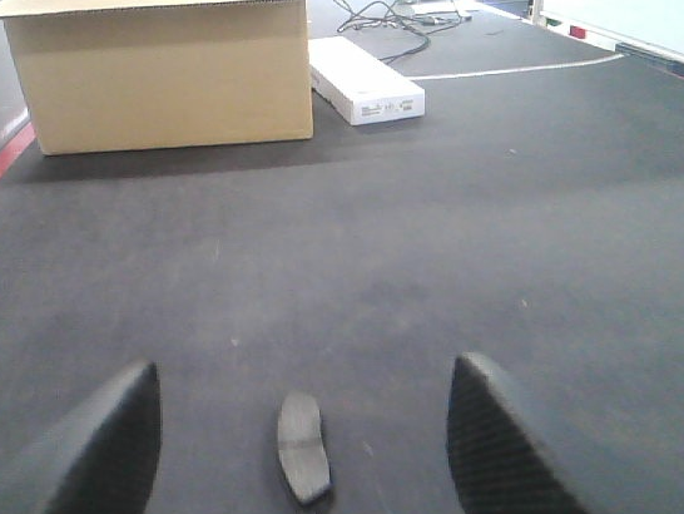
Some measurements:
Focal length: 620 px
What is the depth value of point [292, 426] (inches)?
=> 17.8in
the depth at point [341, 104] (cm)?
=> 114.8cm
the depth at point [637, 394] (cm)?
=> 49.5cm
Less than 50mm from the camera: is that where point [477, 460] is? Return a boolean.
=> false
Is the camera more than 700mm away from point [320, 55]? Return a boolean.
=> true
